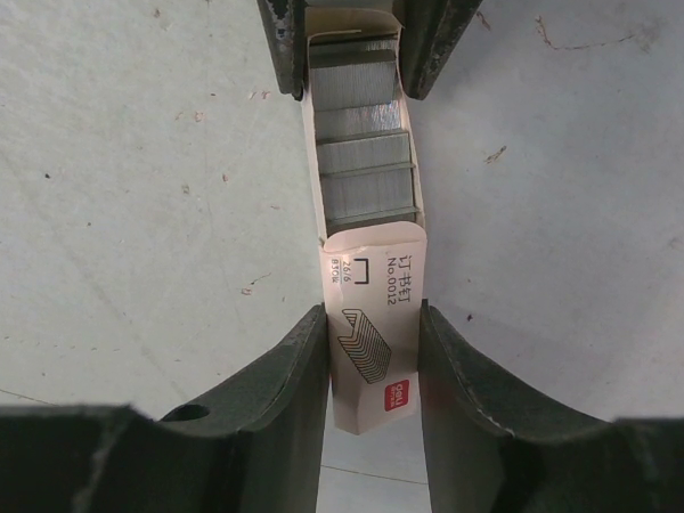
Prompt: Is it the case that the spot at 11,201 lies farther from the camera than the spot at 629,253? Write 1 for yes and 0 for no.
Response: 0

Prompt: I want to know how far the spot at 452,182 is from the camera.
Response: About 14.5 cm.

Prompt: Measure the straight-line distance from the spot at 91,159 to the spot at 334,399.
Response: About 9.1 cm.

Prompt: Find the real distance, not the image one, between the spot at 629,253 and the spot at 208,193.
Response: About 13.9 cm.

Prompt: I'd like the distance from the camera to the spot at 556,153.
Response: About 14.7 cm.

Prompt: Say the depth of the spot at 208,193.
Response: About 13.7 cm.

